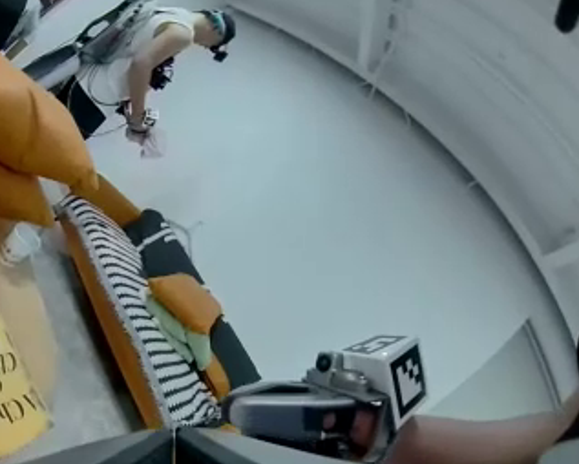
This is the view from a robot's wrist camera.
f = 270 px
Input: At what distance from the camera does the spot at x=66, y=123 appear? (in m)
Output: Depth: 0.527 m.
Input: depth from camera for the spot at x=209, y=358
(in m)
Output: Close to 1.332 m.
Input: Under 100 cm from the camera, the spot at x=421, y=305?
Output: nope
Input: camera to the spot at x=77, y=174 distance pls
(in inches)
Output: The spot at x=77, y=174 sits about 21.2 in away.
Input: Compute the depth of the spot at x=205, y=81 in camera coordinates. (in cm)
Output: The camera is 268.9 cm from the spot at x=205, y=81.
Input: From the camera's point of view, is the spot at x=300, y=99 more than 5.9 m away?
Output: nope
